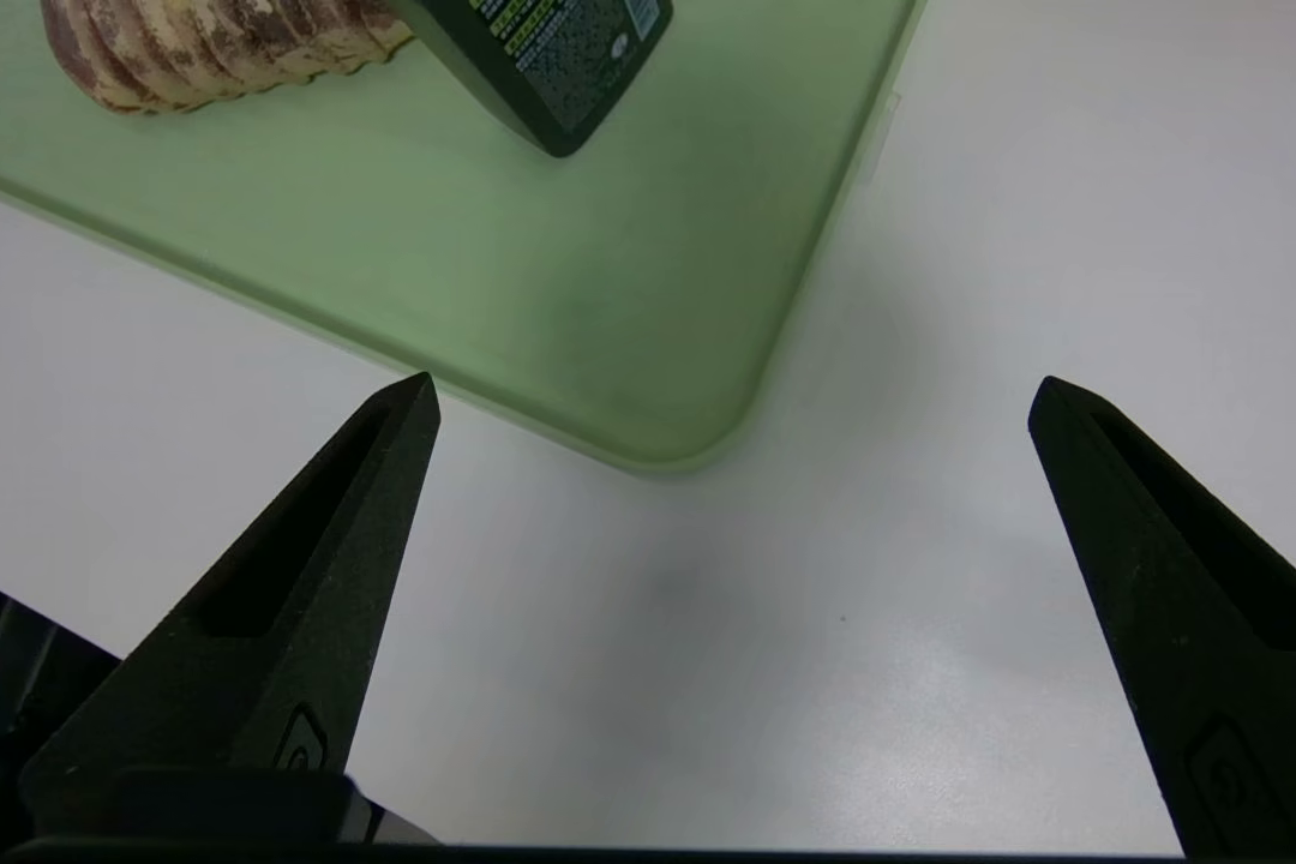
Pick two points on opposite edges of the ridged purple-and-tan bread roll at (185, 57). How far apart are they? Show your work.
Actual span ~ 11.3 cm
Edge pixels: (55, 57), (391, 57)
Span in pixels = 391 - 55 = 336 px
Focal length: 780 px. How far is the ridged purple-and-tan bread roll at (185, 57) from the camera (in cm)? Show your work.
Distance from the camera = focal length * actual span / span in pixels = 780 * 11.3 / 336 = 26.2 cm
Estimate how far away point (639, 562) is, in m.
0.252
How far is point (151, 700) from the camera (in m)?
0.065
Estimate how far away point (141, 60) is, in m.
0.256
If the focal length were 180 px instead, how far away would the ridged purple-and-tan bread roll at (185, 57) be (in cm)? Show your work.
Distance from the camera = focal length * actual span / span in pixels = 180 * 11.3 / 336 = 6.1 cm
